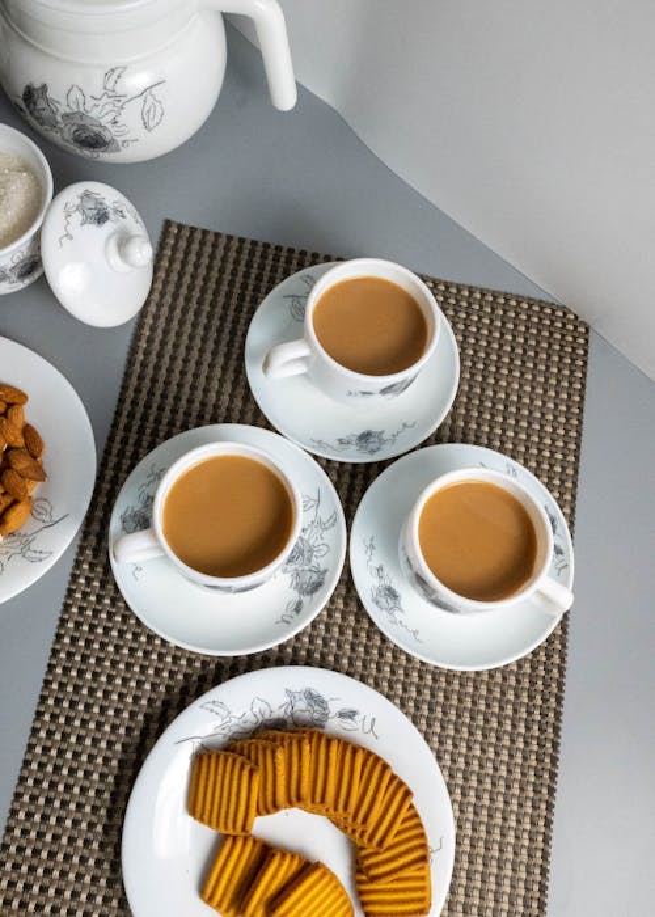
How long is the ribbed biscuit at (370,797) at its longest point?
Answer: The longest side of the ribbed biscuit at (370,797) is approximately 2 in.
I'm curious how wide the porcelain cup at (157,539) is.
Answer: The width of the porcelain cup at (157,539) is 3 in.
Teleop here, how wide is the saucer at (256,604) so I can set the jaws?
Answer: The saucer at (256,604) is approximately 6 in in width.
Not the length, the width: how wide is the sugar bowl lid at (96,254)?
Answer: For the sugar bowl lid at (96,254), the width is 4 in.
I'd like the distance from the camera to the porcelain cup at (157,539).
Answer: The depth of the porcelain cup at (157,539) is 32 in.
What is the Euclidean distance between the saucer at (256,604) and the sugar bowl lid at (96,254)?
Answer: The segment joining the saucer at (256,604) and the sugar bowl lid at (96,254) has a length of 9 in.
